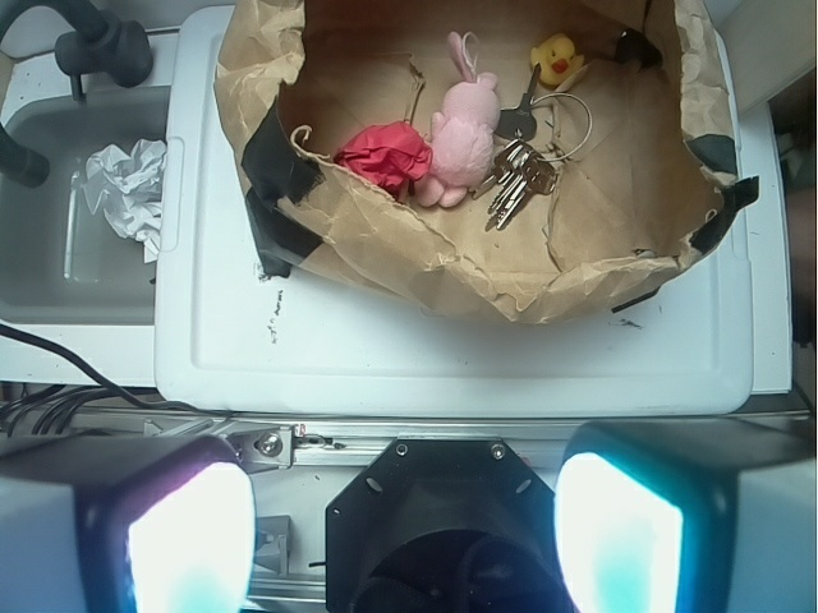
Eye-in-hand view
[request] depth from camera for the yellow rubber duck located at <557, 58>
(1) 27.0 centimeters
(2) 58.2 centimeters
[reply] (1)
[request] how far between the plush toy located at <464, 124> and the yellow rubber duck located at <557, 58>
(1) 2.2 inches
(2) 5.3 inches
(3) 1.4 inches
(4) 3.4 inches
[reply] (4)
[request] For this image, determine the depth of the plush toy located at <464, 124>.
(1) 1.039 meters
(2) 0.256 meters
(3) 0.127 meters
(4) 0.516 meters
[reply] (2)
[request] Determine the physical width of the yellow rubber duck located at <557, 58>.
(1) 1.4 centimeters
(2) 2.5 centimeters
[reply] (2)
